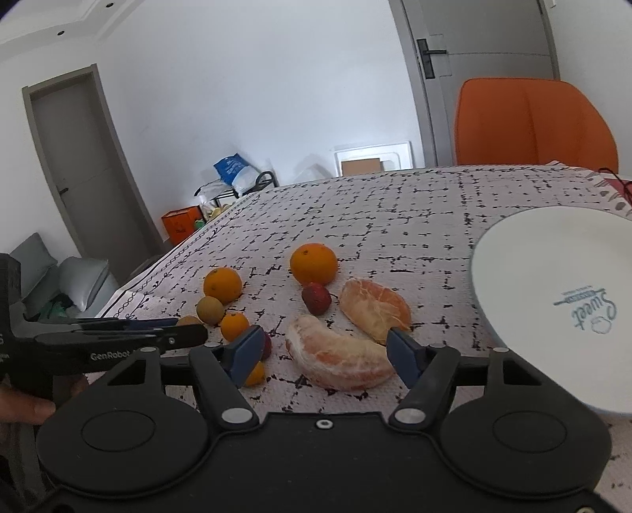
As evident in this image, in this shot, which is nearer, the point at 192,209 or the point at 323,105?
the point at 323,105

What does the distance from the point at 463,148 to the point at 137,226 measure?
271.5 centimetres

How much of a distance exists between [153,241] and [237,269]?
103.67 inches

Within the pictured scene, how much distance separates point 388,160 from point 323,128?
0.438 metres

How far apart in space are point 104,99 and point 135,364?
297.5 cm

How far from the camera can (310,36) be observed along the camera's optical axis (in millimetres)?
1344

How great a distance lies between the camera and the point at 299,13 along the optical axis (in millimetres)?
1263

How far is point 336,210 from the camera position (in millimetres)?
400

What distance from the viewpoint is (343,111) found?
156.9cm

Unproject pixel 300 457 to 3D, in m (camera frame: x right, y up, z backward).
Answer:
(-0.004, -0.036, -0.045)

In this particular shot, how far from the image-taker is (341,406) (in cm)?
15.9

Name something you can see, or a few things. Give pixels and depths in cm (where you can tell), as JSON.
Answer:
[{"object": "white bowl", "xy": [553, 299], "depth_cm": 16.6}, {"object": "dark red fruit", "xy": [316, 297], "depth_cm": 22.7}, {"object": "small orange", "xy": [234, 326]}]

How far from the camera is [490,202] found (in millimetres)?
311

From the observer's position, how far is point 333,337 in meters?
0.192

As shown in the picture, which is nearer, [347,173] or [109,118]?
[347,173]

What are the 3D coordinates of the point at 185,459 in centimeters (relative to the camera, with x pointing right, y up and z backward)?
(-2.5, -3.6, -4.0)

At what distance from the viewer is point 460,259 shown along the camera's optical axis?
24.2 cm

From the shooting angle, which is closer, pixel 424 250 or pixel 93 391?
pixel 93 391
